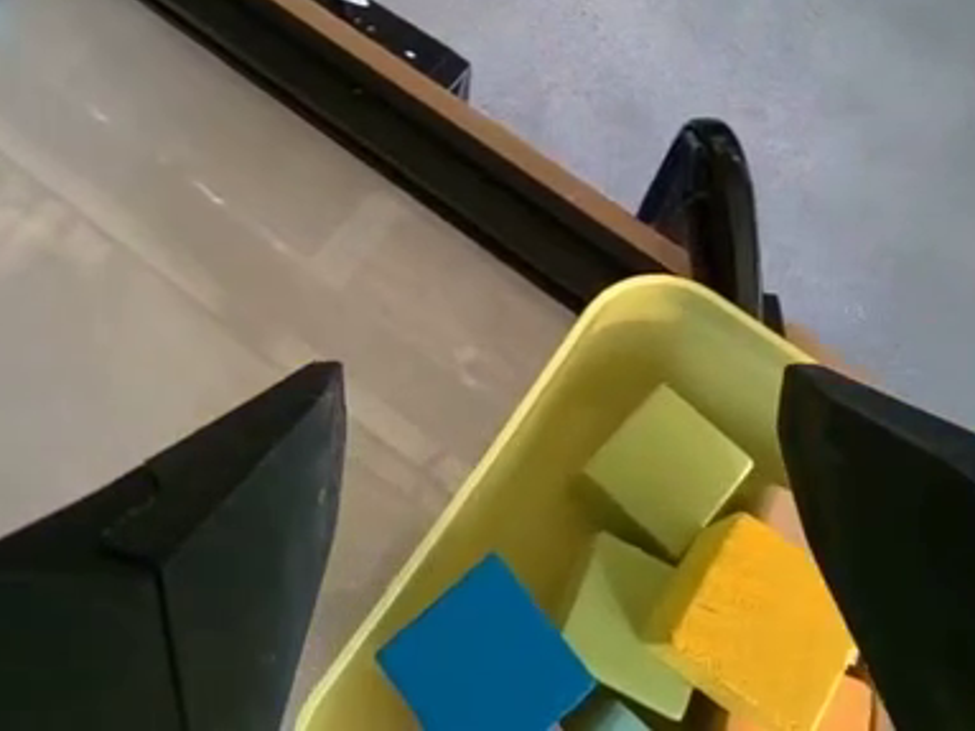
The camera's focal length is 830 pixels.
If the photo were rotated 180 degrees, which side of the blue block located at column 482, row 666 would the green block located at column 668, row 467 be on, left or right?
left

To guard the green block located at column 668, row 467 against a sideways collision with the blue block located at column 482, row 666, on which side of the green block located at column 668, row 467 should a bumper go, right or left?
left

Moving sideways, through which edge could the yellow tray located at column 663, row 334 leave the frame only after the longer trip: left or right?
left

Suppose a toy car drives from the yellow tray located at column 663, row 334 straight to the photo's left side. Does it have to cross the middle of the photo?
yes

